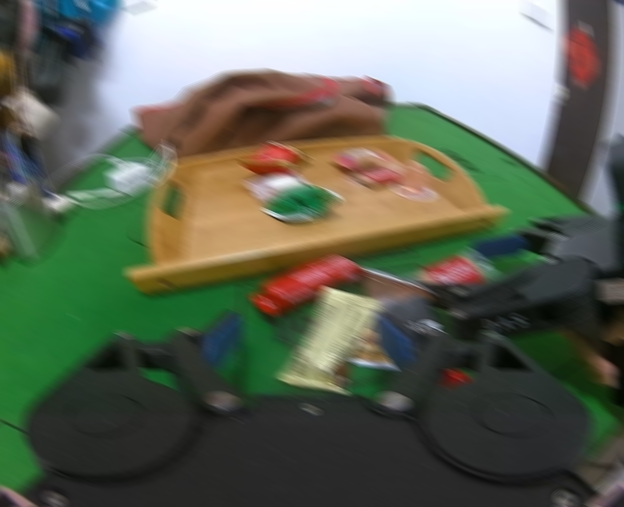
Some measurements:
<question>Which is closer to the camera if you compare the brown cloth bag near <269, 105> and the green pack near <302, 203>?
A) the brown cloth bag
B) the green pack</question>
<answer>B)</answer>
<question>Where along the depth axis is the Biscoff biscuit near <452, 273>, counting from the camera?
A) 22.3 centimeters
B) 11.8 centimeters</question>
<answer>A)</answer>
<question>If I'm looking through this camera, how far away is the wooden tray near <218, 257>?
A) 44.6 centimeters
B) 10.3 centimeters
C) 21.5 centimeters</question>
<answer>C)</answer>
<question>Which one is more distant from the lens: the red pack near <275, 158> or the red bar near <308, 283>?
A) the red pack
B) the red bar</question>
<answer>A)</answer>
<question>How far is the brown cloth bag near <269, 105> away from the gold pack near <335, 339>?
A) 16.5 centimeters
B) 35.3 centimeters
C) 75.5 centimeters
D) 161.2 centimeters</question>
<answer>B)</answer>
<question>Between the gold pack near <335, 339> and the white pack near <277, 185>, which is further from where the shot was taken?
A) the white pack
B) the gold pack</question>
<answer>A)</answer>
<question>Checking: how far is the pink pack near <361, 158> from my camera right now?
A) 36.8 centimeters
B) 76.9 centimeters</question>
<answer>A)</answer>
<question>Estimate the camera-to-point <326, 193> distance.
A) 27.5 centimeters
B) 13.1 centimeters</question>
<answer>A)</answer>
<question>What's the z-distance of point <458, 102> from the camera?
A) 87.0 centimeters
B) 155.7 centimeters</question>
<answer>A)</answer>
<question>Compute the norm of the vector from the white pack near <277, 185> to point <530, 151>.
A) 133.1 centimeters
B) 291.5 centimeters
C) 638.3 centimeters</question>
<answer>A)</answer>
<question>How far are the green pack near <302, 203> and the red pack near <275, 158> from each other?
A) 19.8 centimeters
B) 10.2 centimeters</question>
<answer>B)</answer>
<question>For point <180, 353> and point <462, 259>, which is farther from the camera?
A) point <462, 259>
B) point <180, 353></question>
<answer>A)</answer>
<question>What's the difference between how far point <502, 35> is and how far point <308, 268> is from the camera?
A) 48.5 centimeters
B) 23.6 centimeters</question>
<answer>A)</answer>
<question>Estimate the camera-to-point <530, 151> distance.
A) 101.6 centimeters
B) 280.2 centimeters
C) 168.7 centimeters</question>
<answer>A)</answer>
